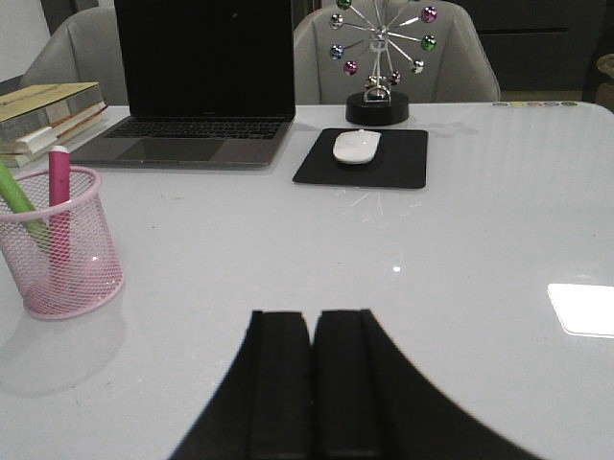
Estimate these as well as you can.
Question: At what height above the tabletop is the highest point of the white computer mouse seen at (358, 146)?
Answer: 3 centimetres.

